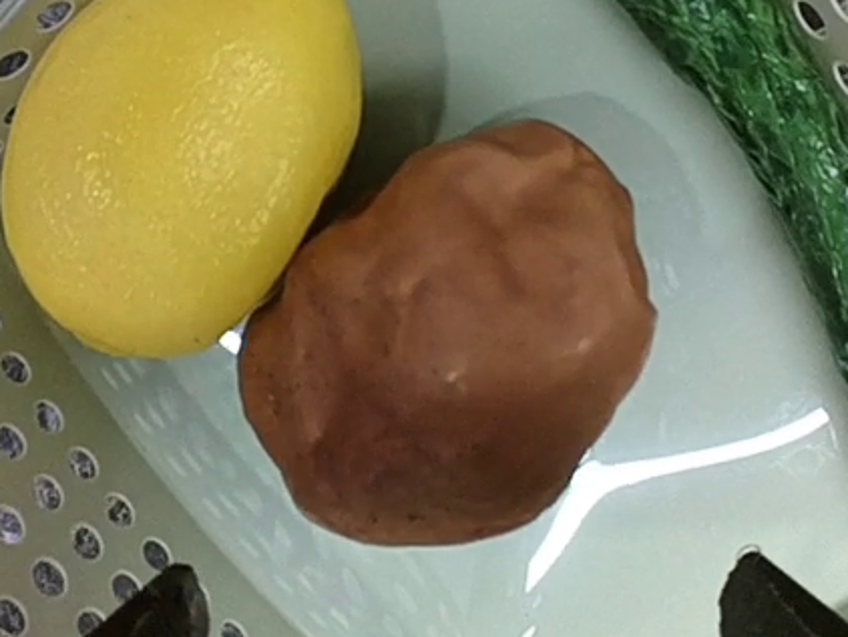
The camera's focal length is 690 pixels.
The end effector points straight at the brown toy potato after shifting 0.00m to the left and 0.03m up.
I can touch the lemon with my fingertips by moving 0.05m to the left, 0.06m up and 0.04m forward.
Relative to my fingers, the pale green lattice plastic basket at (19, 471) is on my left.
